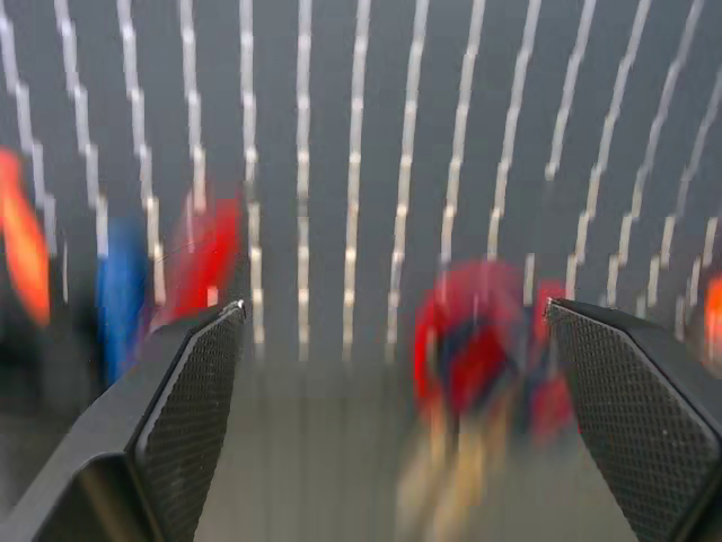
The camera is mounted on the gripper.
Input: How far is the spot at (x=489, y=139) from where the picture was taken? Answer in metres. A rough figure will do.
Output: 0.19m.
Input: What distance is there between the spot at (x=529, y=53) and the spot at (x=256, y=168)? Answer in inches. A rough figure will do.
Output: 5in.
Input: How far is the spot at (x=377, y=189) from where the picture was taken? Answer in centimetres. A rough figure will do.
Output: 19cm.
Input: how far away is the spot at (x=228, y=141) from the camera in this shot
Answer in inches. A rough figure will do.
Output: 7in.
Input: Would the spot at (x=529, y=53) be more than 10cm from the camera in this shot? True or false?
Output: True.
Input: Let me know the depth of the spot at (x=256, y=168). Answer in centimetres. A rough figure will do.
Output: 19cm.
